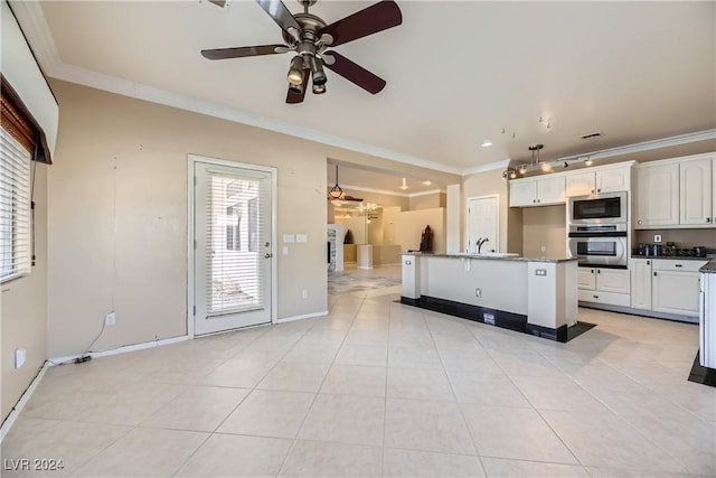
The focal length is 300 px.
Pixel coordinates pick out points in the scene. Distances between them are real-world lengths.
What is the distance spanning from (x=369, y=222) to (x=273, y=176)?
10.3 m

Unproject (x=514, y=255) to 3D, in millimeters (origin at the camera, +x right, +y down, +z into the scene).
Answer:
(2253, 242, 4281)

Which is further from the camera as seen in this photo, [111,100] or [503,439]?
[111,100]

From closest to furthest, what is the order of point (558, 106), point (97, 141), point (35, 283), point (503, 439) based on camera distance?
point (503, 439)
point (35, 283)
point (97, 141)
point (558, 106)

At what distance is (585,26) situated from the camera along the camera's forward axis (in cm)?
223

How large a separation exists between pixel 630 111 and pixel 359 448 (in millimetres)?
4762

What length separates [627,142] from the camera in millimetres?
4805

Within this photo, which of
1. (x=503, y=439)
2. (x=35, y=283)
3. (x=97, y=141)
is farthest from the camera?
(x=97, y=141)

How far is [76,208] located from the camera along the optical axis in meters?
2.85

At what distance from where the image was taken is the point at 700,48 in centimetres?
247

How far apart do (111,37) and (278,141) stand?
6.37 feet

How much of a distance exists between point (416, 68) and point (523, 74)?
104cm

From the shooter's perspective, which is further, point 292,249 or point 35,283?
point 292,249

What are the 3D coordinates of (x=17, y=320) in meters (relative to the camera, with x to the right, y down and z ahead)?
(-2.39, 0.57, 2.08)

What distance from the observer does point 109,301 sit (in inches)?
118

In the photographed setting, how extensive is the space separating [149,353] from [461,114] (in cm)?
451

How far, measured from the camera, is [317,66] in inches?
78.7

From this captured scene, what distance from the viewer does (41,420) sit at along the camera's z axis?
190 centimetres

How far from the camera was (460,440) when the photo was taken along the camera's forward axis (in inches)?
67.3

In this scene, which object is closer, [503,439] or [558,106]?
[503,439]

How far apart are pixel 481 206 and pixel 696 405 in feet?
15.5

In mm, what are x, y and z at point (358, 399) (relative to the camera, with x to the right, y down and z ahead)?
(4, 1160, 2150)

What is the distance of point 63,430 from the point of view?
1.80 metres
